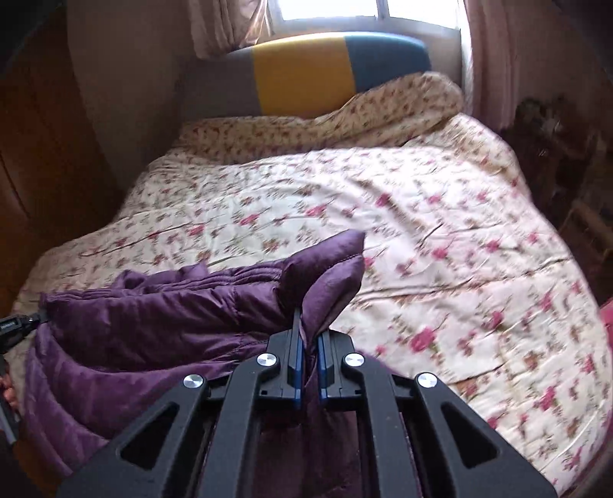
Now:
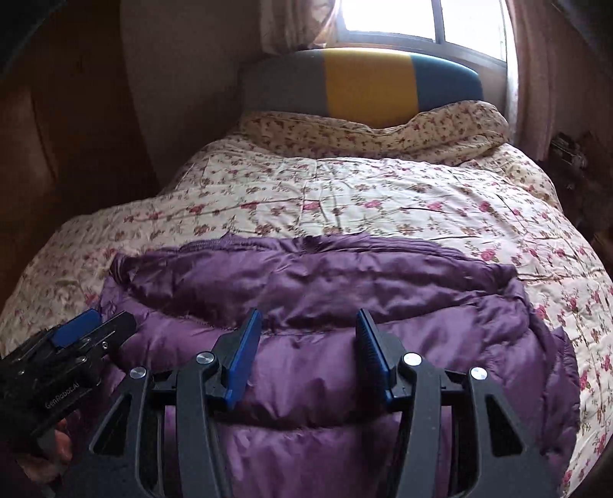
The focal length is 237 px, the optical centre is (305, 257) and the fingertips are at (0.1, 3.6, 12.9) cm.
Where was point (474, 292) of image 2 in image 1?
[247, 335]
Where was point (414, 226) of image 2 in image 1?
[282, 239]
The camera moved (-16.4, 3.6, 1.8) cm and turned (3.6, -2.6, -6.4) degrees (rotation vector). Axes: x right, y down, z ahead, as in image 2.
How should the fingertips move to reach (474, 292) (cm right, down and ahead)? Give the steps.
Match in image 1: (247, 335)
Lens distortion: too large to triangulate
Depth: about 14.4 cm
Right of the camera: about 12.8 cm
Down from the camera: about 2.6 cm
From the fingertips = (right, down, depth) - fingertips = (12.8, 2.6, 14.4) - (0.1, 3.6, 12.9) = (12.7, -1.0, 1.5) cm
Would the fingertips close on that exact spot? no
